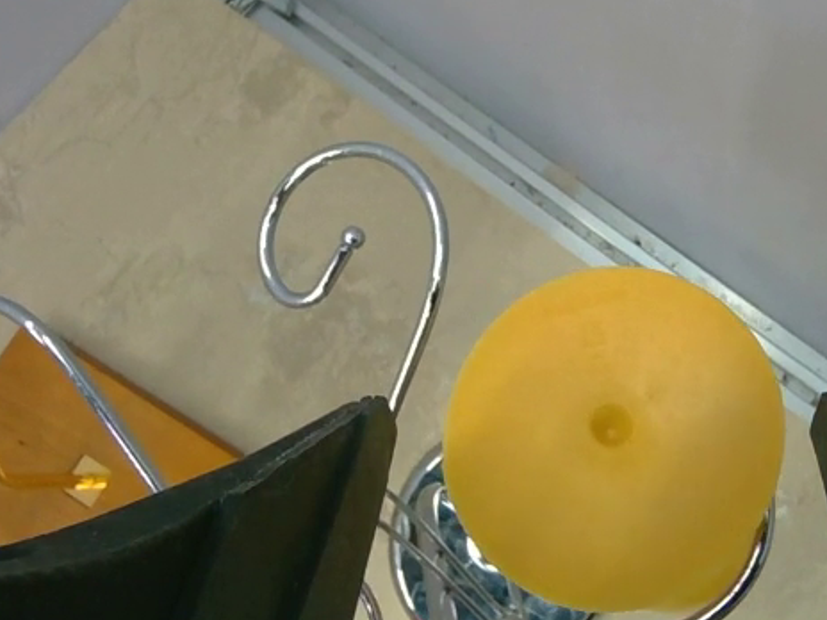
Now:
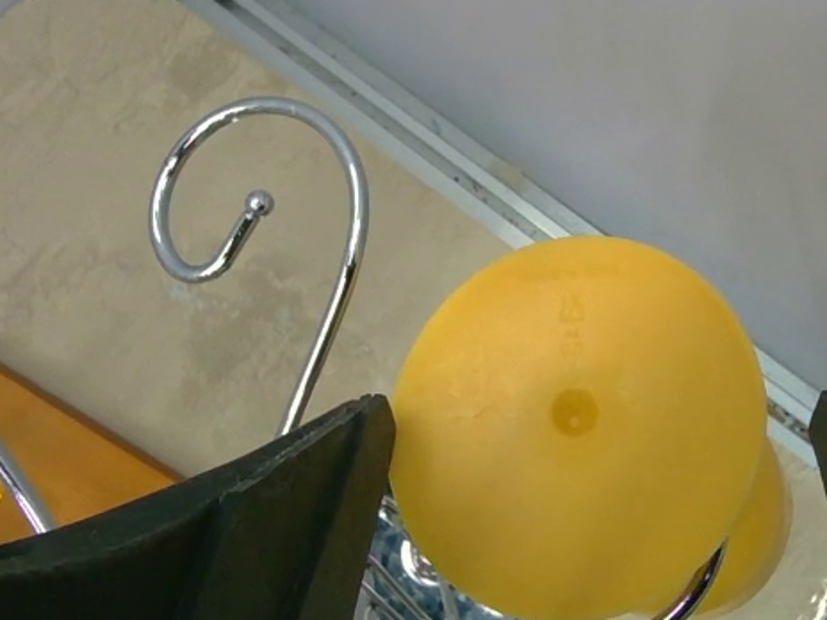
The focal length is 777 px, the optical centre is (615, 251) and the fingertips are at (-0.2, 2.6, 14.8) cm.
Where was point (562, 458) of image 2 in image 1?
[600, 466]
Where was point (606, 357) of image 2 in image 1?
[642, 375]
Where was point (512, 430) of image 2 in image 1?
[554, 439]
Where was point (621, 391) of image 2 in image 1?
[654, 406]
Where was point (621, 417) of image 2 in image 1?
[654, 431]
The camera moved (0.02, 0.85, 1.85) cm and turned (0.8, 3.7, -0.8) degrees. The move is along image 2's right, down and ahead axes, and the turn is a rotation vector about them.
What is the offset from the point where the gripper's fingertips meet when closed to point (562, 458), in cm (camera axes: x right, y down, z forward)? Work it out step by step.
Match in image 1: (600, 466)
Lens distortion: small
Without the rotation = (600, 466) rotated by (-0.8, -3.7, 0.8) degrees = (546, 478)
Disparity in y = 478 - 458 = 20 px
Pixels from centre = 478 - 251 = 227 px
Depth = (focal length * move down - pixels from centre * move ahead) / disparity = (777 * 0.85 - 227 * 1.85) / 20 = (660.45 - 419.95) / 20 = 240.5 / 20 = 12.0 cm
Right of the camera = (x - centre x) * depth / focal length = (562 - 615) * 12.0 / 777 = -0.8 cm
Down from the camera = (y - centre y) * depth / focal length = (458 - 251) * 12.0 / 777 = 3.2 cm
Offset = (right, down, depth) - fingertips = (-0.8, 3.2, 12.0) - (-0.2, 2.6, 14.8) = (-0.6, 0.6, -2.8) cm
Between the fingers? maybe
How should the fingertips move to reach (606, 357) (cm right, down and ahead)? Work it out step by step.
Match in image 1: (642, 375)
Lens distortion: small
Without the rotation = (642, 375) rotated by (-0.8, -3.7, 0.8) degrees = (590, 386)
Disparity in y = 386 - 357 = 29 px
Pixels from centre = 386 - 251 = 135 px
Depth = (focal length * move down - pixels from centre * move ahead) / disparity = (777 * 0.85 - 135 * 1.85) / 29 = (660.45 - 249.75) / 29 = 410.7 / 29 = 14.2 cm
Right of the camera = (x - centre x) * depth / focal length = (606 - 615) * 14.2 / 777 = -0.2 cm
Down from the camera = (y - centre y) * depth / focal length = (357 - 251) * 14.2 / 777 = 1.9 cm
Offset = (right, down, depth) - fingertips = (-0.2, 1.9, 14.2) - (-0.2, 2.6, 14.8) = (0.0, -0.7, -0.6) cm
Between the fingers? yes
